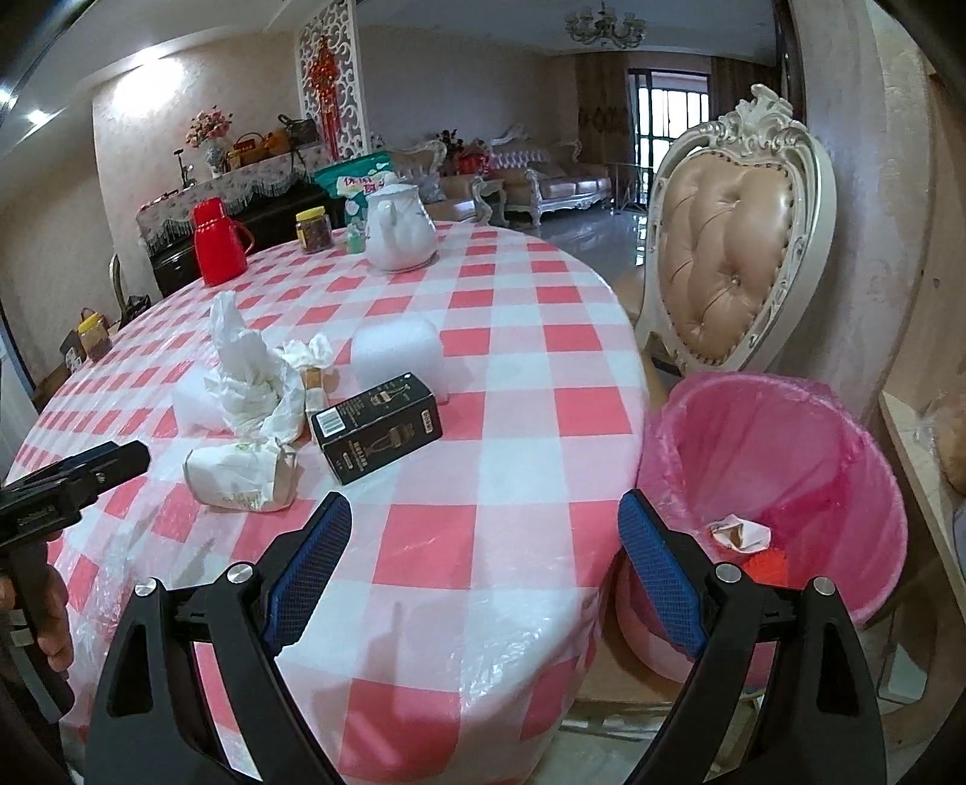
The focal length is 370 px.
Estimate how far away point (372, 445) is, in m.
0.239
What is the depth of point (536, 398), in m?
0.299
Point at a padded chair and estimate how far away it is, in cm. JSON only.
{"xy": [724, 253], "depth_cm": 45.4}
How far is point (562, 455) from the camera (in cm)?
25.0
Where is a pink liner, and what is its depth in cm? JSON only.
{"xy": [779, 483], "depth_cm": 29.7}
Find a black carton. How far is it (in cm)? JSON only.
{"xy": [377, 426], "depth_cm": 23.5}
